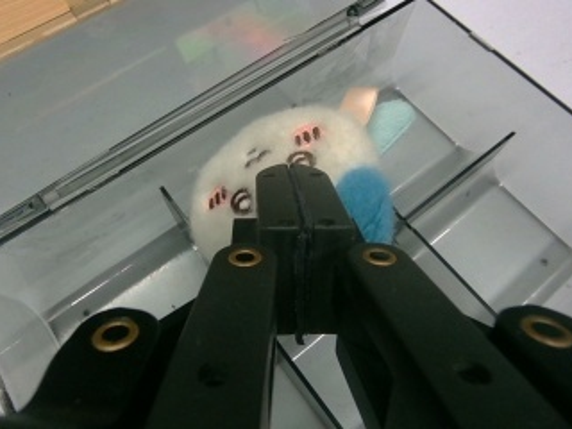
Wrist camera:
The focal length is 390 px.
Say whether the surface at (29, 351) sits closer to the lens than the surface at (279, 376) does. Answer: yes
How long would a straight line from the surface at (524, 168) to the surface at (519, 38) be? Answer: approximately 9.6 cm
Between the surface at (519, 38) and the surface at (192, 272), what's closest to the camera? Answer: the surface at (192, 272)
